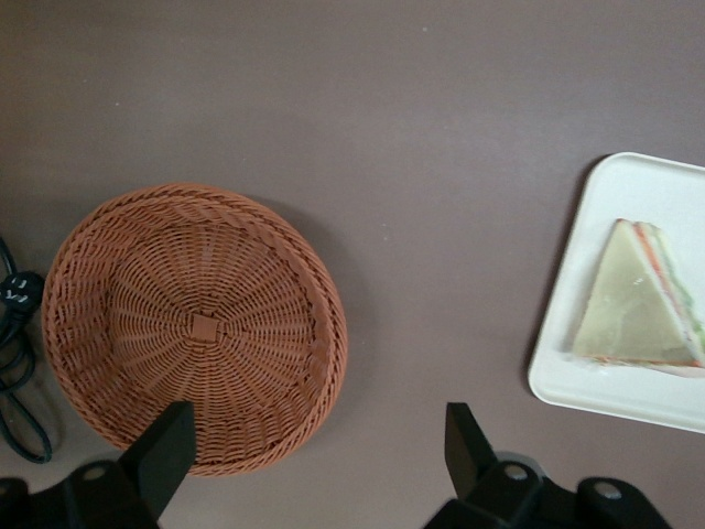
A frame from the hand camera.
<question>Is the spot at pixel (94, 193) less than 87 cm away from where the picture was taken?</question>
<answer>Yes.</answer>
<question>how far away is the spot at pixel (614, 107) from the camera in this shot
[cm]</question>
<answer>40.1</answer>
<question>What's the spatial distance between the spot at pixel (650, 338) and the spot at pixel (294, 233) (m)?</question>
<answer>0.321</answer>
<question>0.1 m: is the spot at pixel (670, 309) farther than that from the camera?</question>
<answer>Yes.</answer>
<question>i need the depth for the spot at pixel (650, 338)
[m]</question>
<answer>0.365</answer>
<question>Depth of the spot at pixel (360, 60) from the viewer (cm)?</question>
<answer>39.6</answer>
